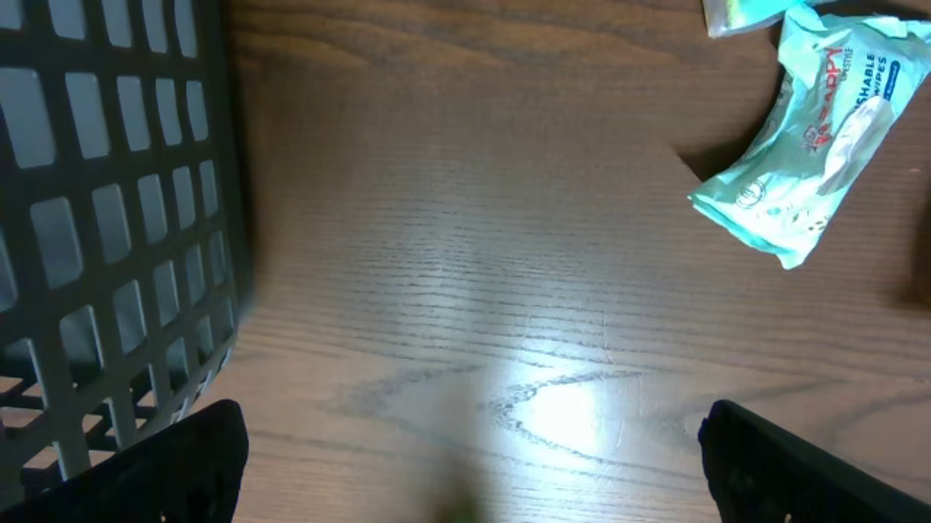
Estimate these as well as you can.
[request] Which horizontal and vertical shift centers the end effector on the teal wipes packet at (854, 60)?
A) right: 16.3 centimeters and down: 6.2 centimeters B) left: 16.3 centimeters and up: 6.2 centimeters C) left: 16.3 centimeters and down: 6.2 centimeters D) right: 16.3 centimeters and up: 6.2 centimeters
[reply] D
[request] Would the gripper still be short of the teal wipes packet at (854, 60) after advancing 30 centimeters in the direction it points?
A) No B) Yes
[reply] A
